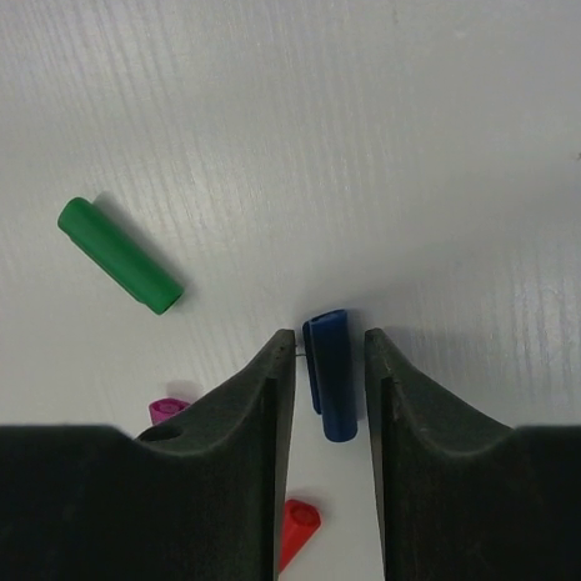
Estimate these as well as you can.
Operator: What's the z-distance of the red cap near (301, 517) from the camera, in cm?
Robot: I'd estimate 16.5 cm.
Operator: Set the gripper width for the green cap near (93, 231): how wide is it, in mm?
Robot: Roughly 12 mm.
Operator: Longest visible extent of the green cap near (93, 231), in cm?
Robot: 4.2 cm end to end.
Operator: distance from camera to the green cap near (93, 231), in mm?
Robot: Estimated at 144 mm.
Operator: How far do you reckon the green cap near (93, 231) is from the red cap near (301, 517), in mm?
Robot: roughly 114 mm
